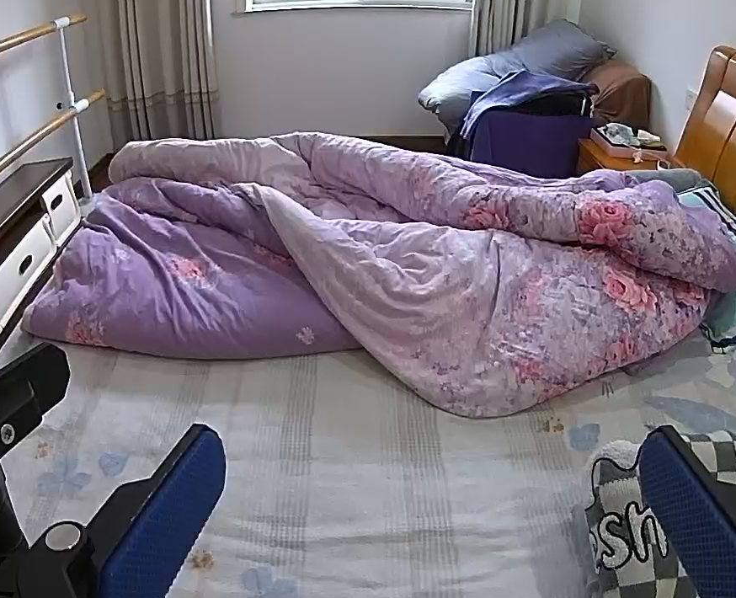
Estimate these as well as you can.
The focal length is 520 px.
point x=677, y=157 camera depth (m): 1.6
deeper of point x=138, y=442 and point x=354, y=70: point x=354, y=70
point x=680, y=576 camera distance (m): 0.5
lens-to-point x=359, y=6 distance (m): 2.8
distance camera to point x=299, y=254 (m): 1.1
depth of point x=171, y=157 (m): 1.4
